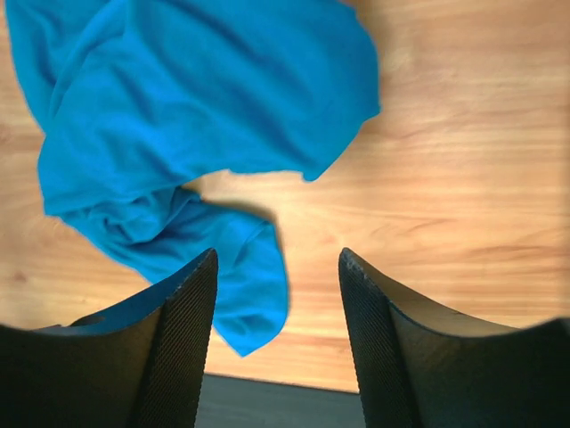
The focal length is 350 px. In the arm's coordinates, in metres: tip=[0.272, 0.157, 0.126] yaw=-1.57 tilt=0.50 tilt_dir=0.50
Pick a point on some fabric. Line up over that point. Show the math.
Fabric: pixel (153, 95)
Going straight down, the gripper lands at: (319, 177)
Offset right in the image: about -0.096 m
Offset up in the image: about 0.058 m
Image right, in the arm's axes = (cos(yaw), sin(yaw)) = (cos(-1.57), sin(-1.57)) = (0.001, -1.000)
Image up, in the arm's axes = (-sin(yaw), cos(yaw)) = (1.000, 0.001)
Move = offset right * image right + offset up * image up = -0.096 * (0.001, -1.000) + 0.058 * (1.000, 0.001) = (0.058, 0.096) m
Target = tip + move = (0.272, 0.157) + (0.058, 0.096) = (0.330, 0.253) m
Length of the move = sqrt(0.058^2 + 0.096^2) = 0.112 m
Lined up already (within 0.02 m)? 0.112 >= 0.02, so no
